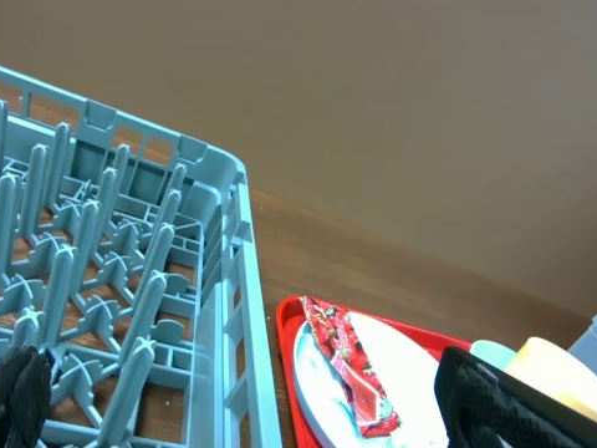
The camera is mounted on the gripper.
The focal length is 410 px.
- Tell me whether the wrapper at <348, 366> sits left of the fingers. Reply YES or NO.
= NO
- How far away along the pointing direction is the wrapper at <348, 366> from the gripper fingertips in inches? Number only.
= 6.9
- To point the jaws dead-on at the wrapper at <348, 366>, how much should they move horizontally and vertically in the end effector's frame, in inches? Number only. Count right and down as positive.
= [3.4, 7.0]
